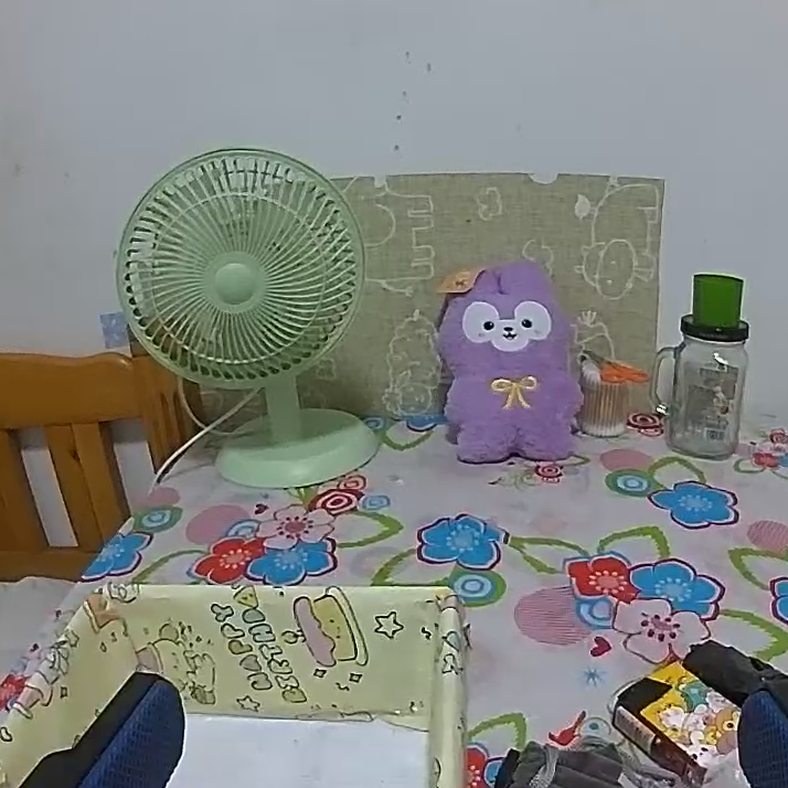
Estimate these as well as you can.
What would you say the width of the purple plush toy at (x=503, y=333) is in inches?
Answer:
roughly 4.9 inches
Could you work out the distance between the pale yellow fabric storage box at (x=300, y=652) and the purple plush toy at (x=503, y=333) in inches?
Answer:
Around 17.2 inches, point to point.
please estimate depth for the purple plush toy at (x=503, y=333)
I need it in inches.
Answer:
26.7 inches from the camera.
Compare the depth of the green lid at (x=717, y=294) and the pale yellow fabric storage box at (x=300, y=652). Which is farther?
Answer:
Farther: the green lid
